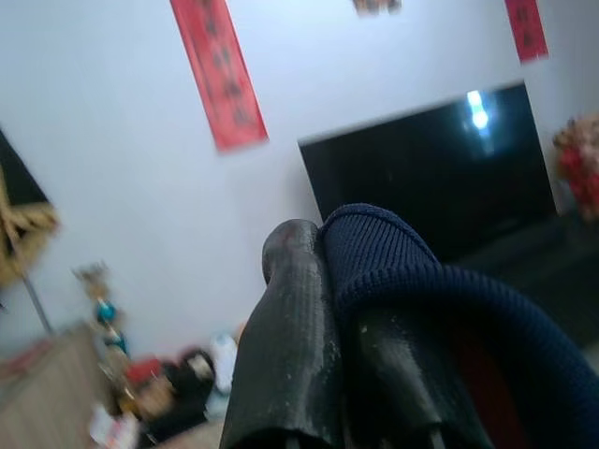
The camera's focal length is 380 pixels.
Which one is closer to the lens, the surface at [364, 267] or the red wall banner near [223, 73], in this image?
surface at [364, 267]
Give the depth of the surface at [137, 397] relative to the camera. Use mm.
974
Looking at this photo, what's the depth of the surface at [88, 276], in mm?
1086
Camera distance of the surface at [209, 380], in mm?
981
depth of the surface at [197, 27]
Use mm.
1151
